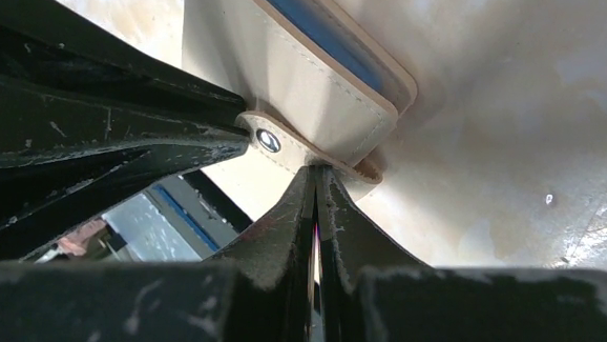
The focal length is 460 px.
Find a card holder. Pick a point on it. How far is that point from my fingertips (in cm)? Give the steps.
Where the fingertips would meet: at (317, 174), depth: about 14.9 cm
Card holder: at (275, 45), depth: about 12.2 cm
Ahead = object depth - fingertip depth = 12.2 - 14.9 = -2.7 cm
Right of the fingertips: about -1.1 cm
Down from the fingertips: about -3.8 cm
Distance = sqrt(ahead^2 + right^2 + down^2) = sqrt((-2.7)^2 + (-1.1)^2 + (-3.8)^2) = 4.8 cm
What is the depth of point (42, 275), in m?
0.03
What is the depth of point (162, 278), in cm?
3.2
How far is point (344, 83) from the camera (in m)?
0.12
